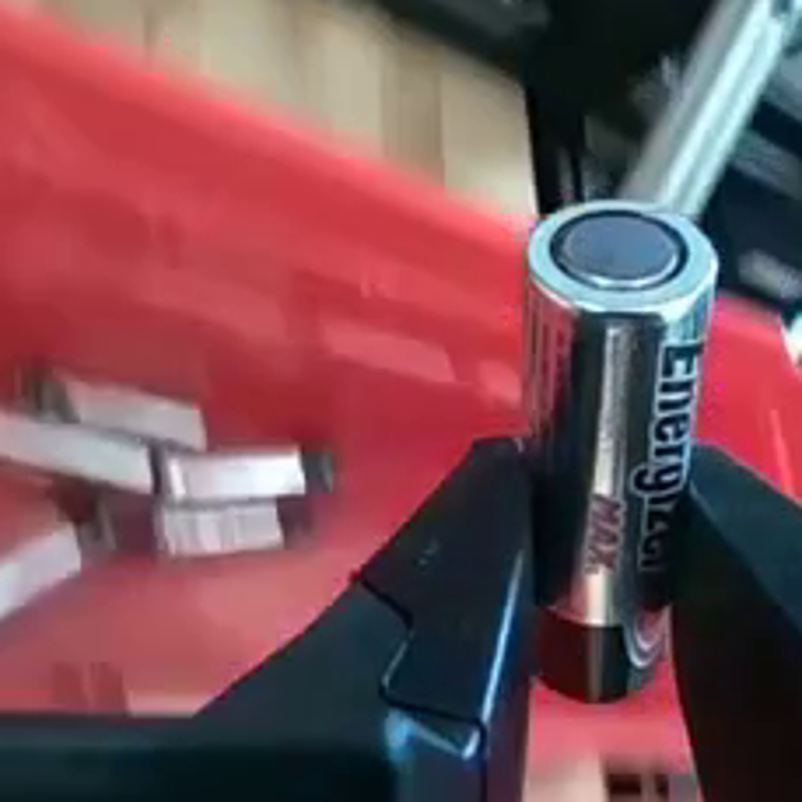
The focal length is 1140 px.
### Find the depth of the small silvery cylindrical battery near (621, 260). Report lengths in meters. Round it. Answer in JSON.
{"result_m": 0.09}

